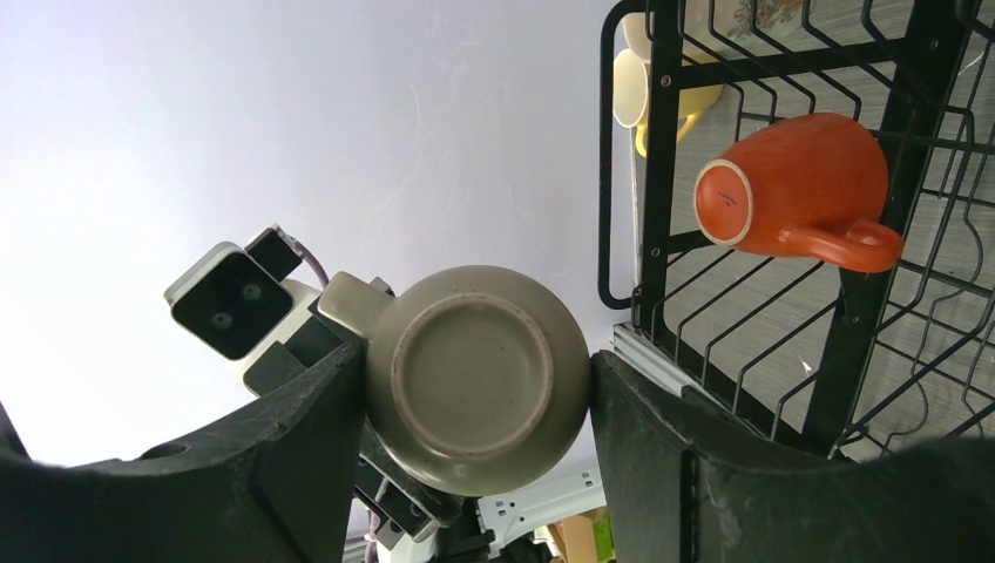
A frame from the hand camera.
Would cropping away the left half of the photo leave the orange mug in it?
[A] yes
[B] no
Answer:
[A]
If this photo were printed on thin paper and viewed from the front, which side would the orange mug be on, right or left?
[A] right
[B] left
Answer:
[A]
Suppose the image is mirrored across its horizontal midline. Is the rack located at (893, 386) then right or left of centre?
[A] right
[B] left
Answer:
[A]
